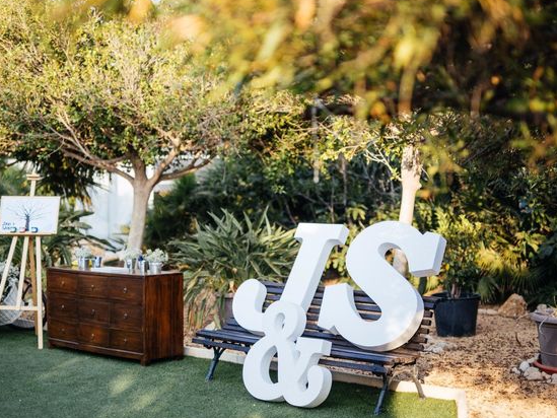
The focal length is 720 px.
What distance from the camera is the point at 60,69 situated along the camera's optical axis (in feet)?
29.4

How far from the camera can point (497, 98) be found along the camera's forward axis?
2.19 metres

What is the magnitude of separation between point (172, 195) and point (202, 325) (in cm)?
486

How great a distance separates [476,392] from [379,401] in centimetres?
111

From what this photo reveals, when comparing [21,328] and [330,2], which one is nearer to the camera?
[330,2]

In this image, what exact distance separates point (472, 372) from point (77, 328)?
3.94m

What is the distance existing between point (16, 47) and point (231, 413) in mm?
5685

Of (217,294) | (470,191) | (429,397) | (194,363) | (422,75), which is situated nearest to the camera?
(422,75)

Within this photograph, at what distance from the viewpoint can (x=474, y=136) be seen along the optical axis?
152 inches

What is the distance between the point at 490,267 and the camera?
10021 millimetres

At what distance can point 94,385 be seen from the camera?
6159 millimetres

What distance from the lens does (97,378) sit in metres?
6.37

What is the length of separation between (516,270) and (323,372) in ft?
18.5

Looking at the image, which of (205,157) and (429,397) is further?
(205,157)

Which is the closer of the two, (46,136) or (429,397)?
(429,397)

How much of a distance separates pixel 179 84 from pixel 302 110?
148 cm

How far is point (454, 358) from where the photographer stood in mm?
7218

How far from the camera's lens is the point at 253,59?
2.02m

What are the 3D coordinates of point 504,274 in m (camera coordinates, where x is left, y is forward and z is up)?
(-3.18, 10.08, -0.92)

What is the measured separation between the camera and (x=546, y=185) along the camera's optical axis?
860 centimetres

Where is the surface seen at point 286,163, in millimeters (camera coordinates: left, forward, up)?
(-111, 9877, 619)

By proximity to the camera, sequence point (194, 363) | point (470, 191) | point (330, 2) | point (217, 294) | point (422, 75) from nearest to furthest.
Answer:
1. point (330, 2)
2. point (422, 75)
3. point (194, 363)
4. point (217, 294)
5. point (470, 191)

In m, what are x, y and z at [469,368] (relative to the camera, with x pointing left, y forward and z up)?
(-1.79, 6.74, -1.50)
